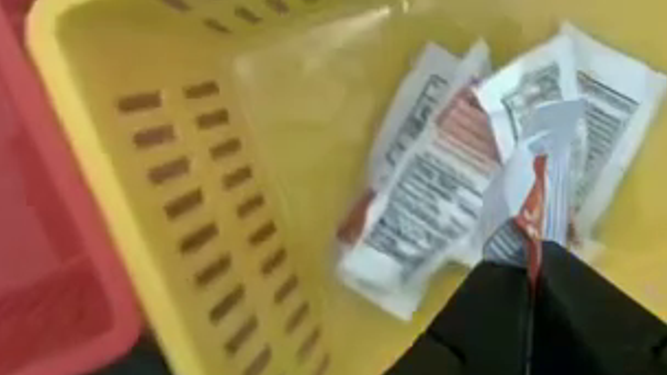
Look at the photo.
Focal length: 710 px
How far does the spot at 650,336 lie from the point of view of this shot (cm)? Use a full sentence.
The spot at 650,336 lies at roughly 7.0 centimeters from the camera.

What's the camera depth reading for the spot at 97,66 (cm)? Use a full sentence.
As far as I can tell, the spot at 97,66 is 12.9 centimeters from the camera.

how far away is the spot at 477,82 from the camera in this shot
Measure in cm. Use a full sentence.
The camera is separated from the spot at 477,82 by 15.6 centimeters.

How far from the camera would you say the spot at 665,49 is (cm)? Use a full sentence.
Looking through the camera, the spot at 665,49 is about 15.9 centimeters away.

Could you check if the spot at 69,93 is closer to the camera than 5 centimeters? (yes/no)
No.

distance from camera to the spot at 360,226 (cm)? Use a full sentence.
The spot at 360,226 has a depth from the camera of 16.7 centimeters.

